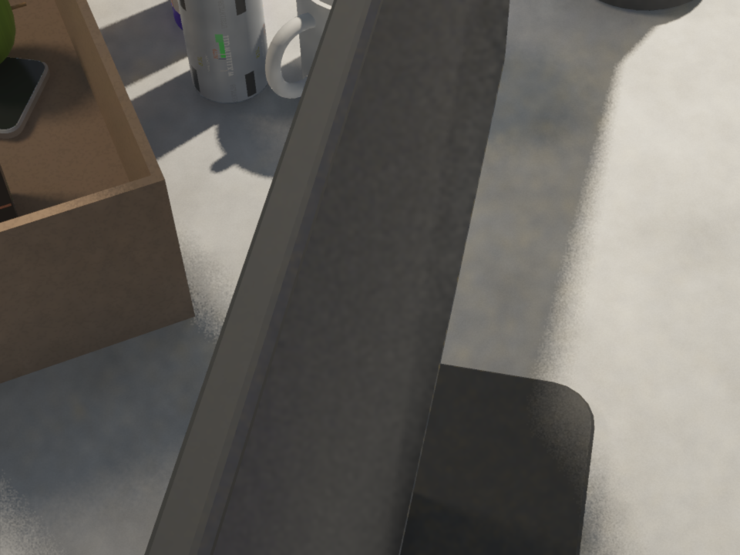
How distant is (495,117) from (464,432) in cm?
24.6

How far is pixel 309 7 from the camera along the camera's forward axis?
79.0 centimetres

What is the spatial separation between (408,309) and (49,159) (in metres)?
0.453

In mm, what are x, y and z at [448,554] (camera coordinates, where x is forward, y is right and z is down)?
(646, 39, 139)

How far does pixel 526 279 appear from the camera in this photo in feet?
2.502

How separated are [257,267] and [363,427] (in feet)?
0.475

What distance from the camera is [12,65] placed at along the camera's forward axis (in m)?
0.867

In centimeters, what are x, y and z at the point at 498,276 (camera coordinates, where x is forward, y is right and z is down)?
(76.4, 7.6, -0.1)

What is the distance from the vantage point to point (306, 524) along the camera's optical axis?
294 millimetres

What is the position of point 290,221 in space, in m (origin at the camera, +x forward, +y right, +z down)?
(0.237, -0.015, -0.010)

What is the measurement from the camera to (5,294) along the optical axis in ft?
2.204

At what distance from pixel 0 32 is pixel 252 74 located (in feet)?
0.537

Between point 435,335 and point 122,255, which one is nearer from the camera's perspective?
point 435,335

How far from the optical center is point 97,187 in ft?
2.656

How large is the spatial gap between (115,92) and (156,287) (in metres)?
0.109

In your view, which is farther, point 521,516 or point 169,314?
point 169,314

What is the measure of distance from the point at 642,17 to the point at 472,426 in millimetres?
363

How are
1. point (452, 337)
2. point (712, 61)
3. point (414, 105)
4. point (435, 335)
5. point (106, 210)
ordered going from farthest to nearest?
point (712, 61)
point (452, 337)
point (106, 210)
point (435, 335)
point (414, 105)

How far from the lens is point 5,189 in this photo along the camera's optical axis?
2.378 ft

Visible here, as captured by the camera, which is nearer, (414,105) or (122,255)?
(414,105)

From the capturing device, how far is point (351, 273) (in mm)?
302

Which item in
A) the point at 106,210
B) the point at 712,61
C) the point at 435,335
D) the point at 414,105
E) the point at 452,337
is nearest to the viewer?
the point at 414,105

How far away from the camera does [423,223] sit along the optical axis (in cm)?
44.2
